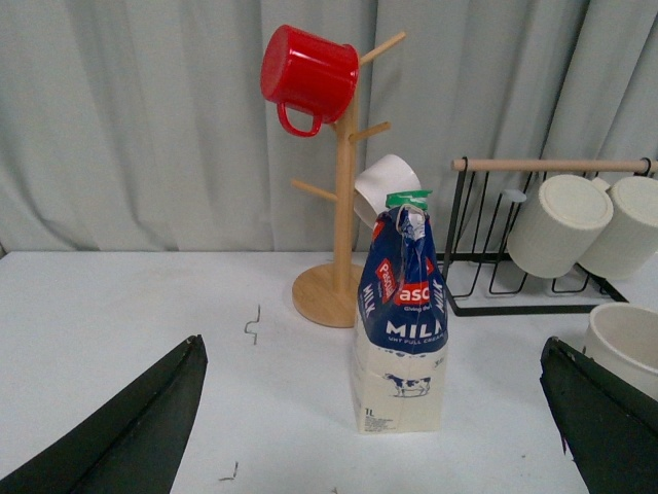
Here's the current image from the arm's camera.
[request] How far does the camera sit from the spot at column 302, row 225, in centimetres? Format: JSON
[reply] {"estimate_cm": 59.7}
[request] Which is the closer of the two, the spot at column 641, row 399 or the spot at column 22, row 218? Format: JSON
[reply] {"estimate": "spot at column 641, row 399"}
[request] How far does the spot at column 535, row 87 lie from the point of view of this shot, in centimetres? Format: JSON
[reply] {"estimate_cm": 49.3}
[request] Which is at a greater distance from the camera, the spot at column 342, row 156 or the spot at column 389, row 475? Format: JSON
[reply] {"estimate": "spot at column 342, row 156"}
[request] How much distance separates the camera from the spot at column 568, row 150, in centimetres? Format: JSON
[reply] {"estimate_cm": 53.2}
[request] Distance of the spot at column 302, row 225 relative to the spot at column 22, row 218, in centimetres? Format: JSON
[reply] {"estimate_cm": 40.3}
